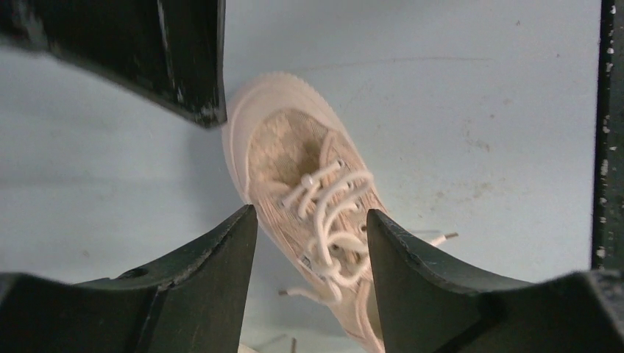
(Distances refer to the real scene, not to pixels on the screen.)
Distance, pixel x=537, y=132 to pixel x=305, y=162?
approx. 0.210 meters

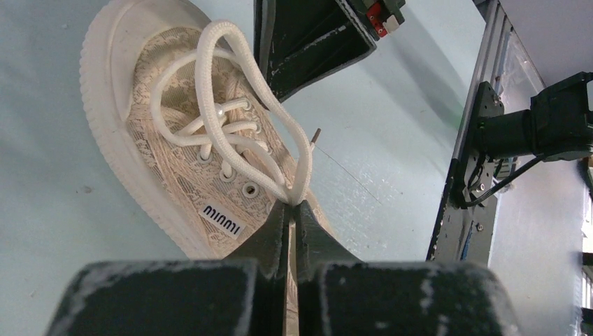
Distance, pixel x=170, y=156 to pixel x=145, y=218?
approx. 0.060 meters

